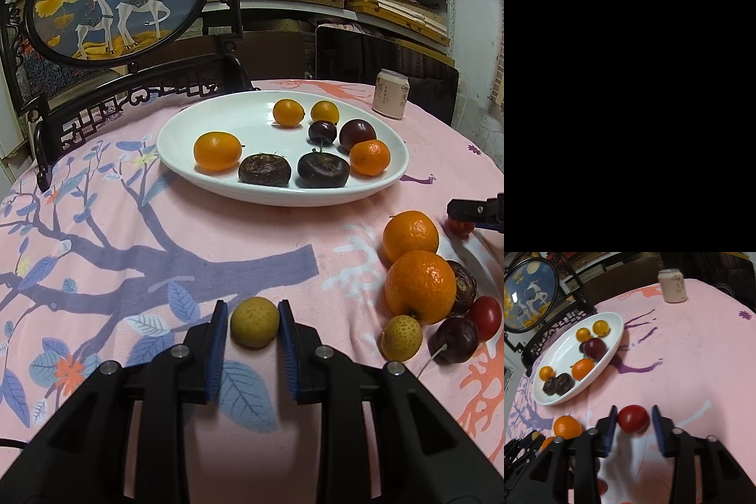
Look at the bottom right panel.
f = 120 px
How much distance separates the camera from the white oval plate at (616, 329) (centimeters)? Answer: I'd say 22.6cm.
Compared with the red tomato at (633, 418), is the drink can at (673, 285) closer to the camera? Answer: No
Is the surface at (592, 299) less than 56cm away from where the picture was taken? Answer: No
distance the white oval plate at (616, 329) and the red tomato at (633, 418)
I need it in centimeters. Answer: I'd say 18.2cm.
